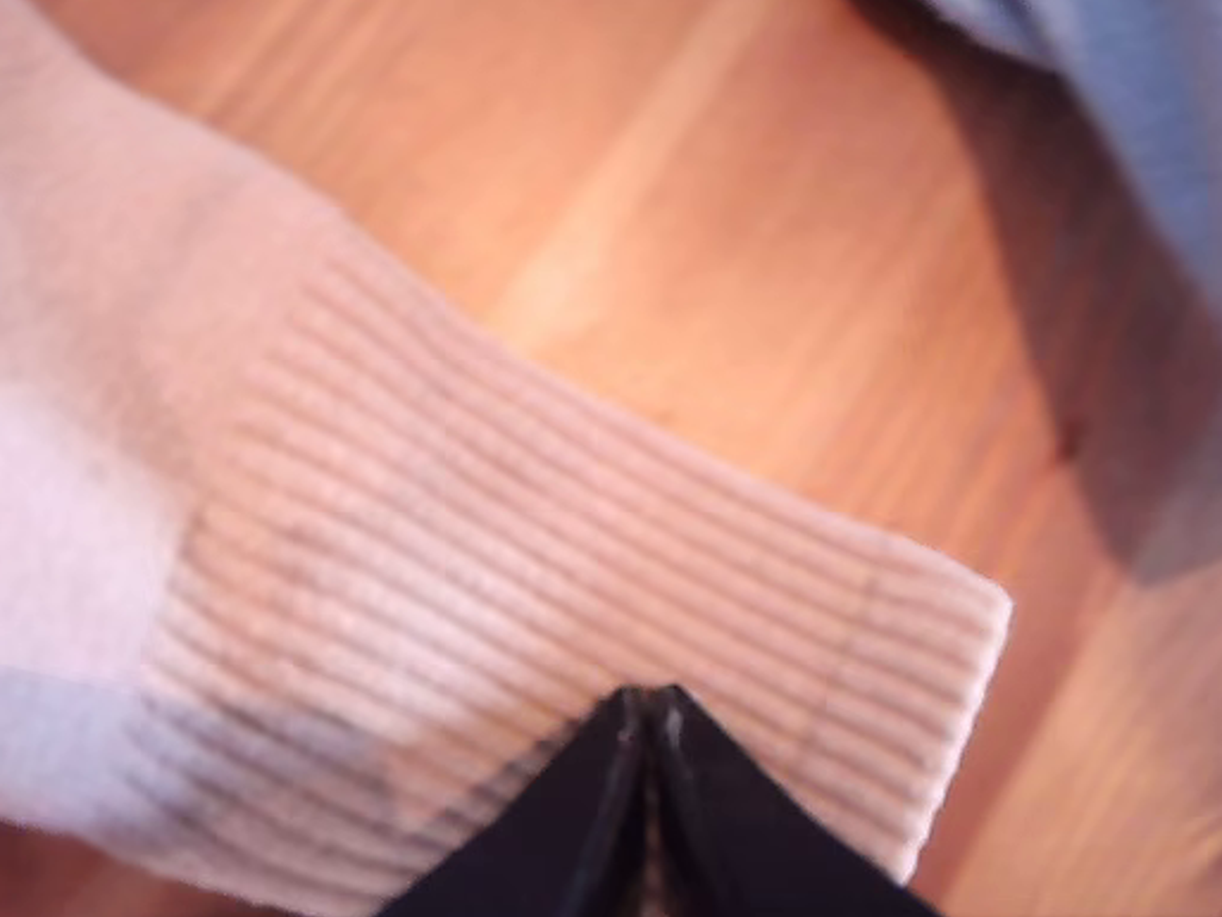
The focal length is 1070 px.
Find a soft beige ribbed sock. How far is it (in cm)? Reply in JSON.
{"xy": [241, 570], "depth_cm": 11.9}
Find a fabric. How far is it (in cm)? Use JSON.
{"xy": [1199, 22], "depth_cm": 11.7}
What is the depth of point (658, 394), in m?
0.138
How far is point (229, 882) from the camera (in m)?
0.118
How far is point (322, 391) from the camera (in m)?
0.123
